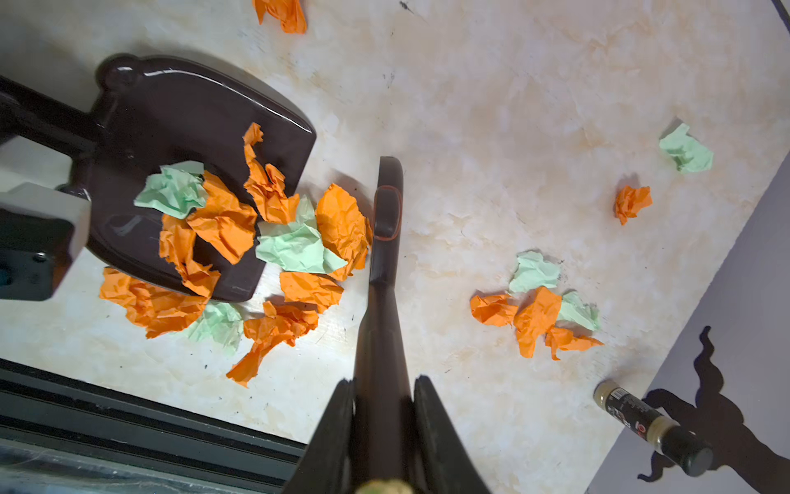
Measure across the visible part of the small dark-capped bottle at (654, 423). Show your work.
Actual span ≈ 3.6 cm
Edge pixels: (644, 439), (662, 414)
Span in pixels = √((662 − 644)² + (439 − 414)²) = 31 px
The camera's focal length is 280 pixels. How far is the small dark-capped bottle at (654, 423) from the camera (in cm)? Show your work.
Distance from the camera = focal length × actual span / span in pixels = 280 × 3.6 / 31 = 32.5 cm
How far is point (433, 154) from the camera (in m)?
0.278
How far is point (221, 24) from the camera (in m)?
0.219
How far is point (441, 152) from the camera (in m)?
0.280
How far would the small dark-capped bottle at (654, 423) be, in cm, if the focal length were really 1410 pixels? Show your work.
Distance from the camera = focal length × actual span / span in pixels = 1410 × 3.6 / 31 = 163.7 cm
